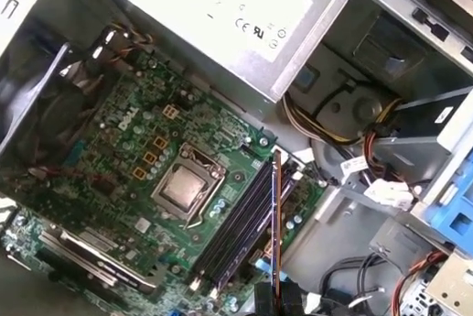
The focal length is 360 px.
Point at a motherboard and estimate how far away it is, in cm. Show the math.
Position in the image: (150, 222)
Endpoints: (87, 298), (220, 101)
Size in the image = √((220 − 87)² + (298 − 101)²) = 238 px
Physical size ≈ 24.2 cm
Depth = focal length × physical size ÷ size in the image = 360 × 24.2 ÷ 238 = 36.6 cm
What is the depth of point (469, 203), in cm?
21.0
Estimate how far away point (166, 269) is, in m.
0.368
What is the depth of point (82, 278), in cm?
36.2
